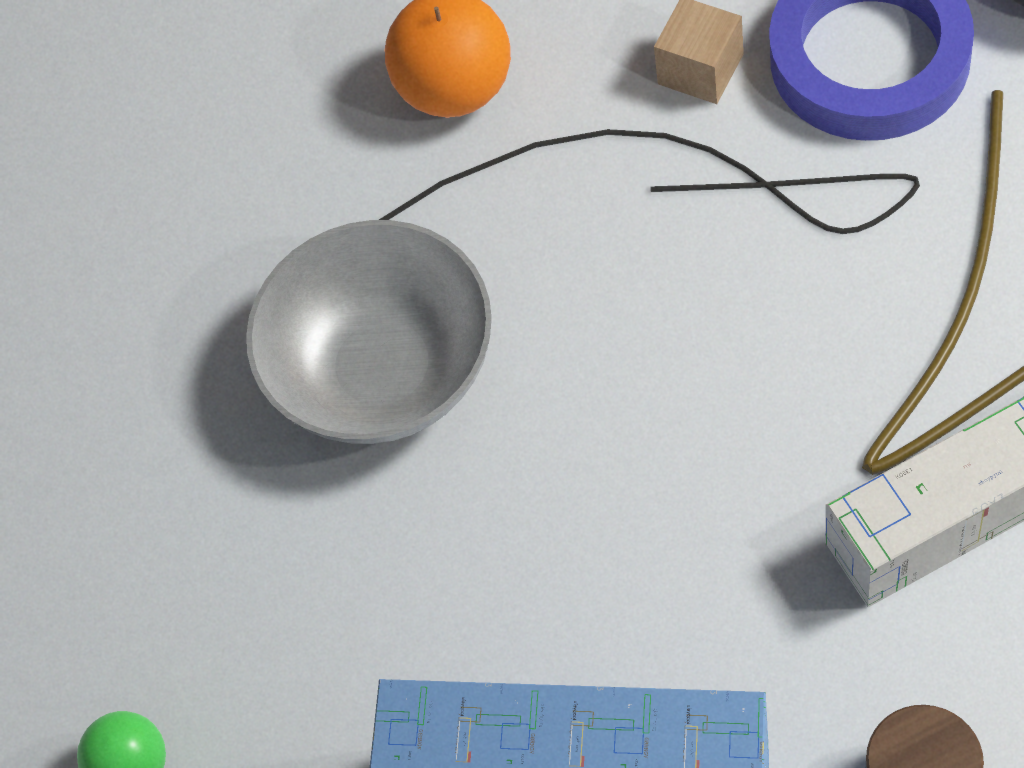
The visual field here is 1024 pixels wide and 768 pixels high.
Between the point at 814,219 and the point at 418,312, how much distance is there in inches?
8.63

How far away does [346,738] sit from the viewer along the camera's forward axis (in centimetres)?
109.1

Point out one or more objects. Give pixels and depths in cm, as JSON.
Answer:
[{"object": "bowl", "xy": [369, 331], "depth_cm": 118.9}]

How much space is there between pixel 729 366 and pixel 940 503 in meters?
0.152

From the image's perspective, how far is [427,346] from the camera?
1.180m

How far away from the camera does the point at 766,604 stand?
1.096 meters

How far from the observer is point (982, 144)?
3.937 ft

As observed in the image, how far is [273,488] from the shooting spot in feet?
3.798

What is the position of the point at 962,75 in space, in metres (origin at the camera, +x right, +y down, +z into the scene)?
(0.245, -0.168, 1.200)

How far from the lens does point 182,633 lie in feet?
3.697

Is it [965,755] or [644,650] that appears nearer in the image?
[965,755]

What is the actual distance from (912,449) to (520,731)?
0.888 ft

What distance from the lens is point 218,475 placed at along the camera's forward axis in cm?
116.5

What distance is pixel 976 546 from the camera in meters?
1.094

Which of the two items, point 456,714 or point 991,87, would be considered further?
point 991,87

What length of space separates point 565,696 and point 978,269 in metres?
0.345

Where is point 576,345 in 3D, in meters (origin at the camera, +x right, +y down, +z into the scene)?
(0.034, -0.021, 1.174)
